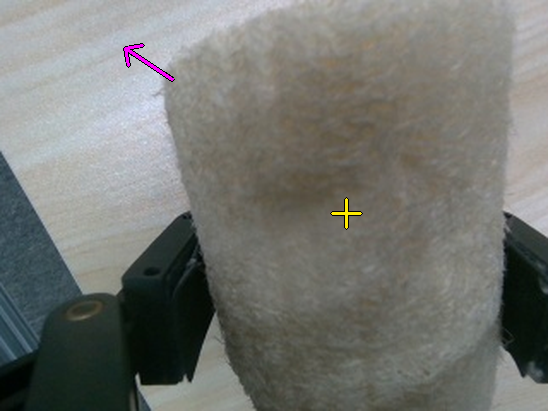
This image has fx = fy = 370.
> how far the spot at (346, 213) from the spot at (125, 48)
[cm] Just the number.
8.7
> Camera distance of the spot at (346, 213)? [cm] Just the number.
5.4
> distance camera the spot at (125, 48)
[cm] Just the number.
10.7
